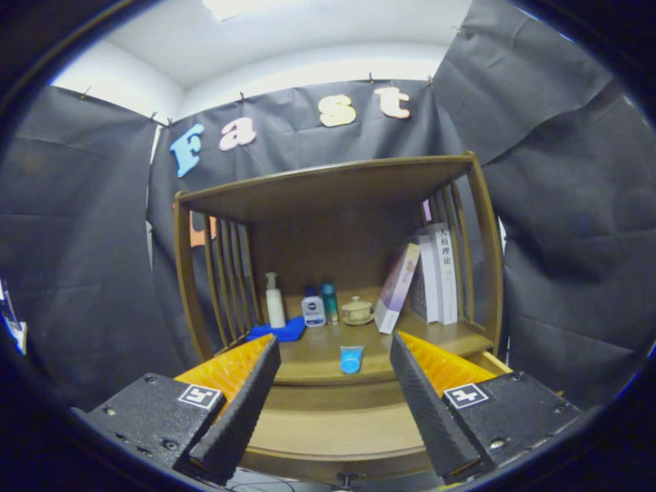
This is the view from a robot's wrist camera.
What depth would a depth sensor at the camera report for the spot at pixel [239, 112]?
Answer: 121 cm
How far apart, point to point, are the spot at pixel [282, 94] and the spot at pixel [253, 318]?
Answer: 156 cm
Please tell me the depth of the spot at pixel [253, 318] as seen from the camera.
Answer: 63 cm
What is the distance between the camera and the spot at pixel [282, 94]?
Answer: 125 cm
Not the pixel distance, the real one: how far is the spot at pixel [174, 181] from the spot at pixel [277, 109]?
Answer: 81 cm
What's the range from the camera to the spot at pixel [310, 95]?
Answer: 124 cm
